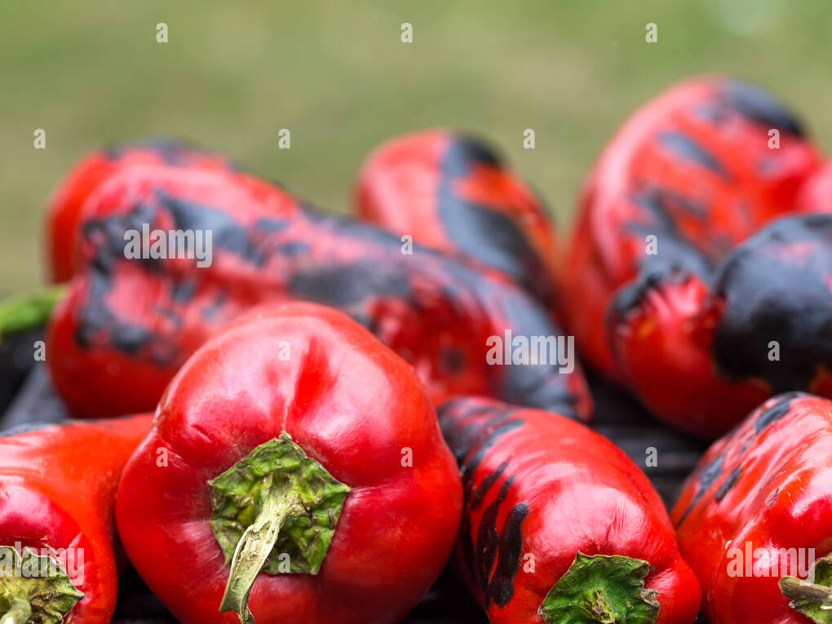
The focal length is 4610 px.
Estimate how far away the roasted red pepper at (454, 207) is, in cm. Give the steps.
Opposite edges: (362, 165), (554, 256)
Physical span ≈ 5.7 cm
Apparent span = sqrt((554 - 362)^2 + (256 - 165)^2) = 212 px
Distance from the camera = focal length * physical span / apparent span = 4610 * 5.7 / 212 = 123.9 cm
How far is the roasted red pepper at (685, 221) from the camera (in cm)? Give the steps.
Opposite edges: (567, 325), (793, 111)
Physical span ≈ 8.1 cm
Apparent span = sqrt((793 - 567)^2 + (325 - 111)^2) = 311 px
Distance from the camera = focal length * physical span / apparent span = 4610 * 8.1 / 311 = 120.1 cm
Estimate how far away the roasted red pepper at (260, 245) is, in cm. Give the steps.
Opposite edges: (47, 334), (561, 337)
Physical span ≈ 12.7 cm
Apparent span = sqrt((561 - 47)^2 + (337 - 334)^2) = 514 px
Distance from the camera = focal length * physical span / apparent span = 4610 * 12.7 / 514 = 113.9 cm
